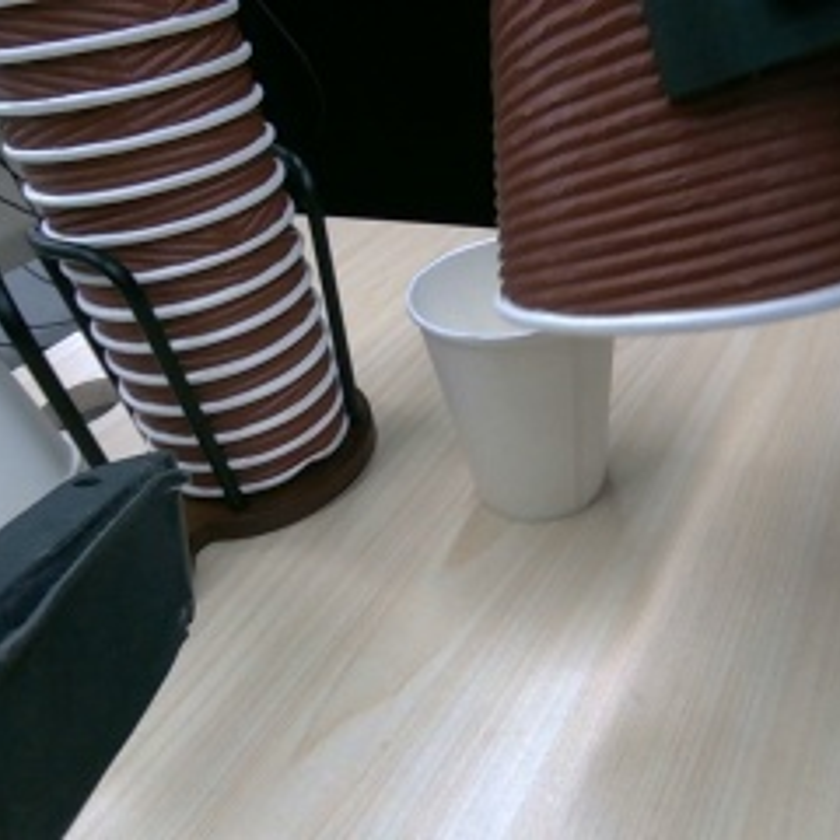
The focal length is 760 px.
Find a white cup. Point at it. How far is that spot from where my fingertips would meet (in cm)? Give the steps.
Where the fingertips would meet: pixel (547, 471), depth: about 11.4 cm
White cup: pixel (526, 379), depth: about 24.6 cm
Forward = object depth - fingertip depth = 24.6 - 11.4 = 13.2 cm
Right of the fingertips: about 0.4 cm
Down from the fingertips: about -2.1 cm
Straight-line distance = sqrt(forward^2 + right^2 + down^2) = sqrt(13.2^2 + 0.4^2 + (-2.1)^2) = 13.4 cm
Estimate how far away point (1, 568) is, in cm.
6.4
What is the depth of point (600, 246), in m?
0.136
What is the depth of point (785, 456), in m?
0.305
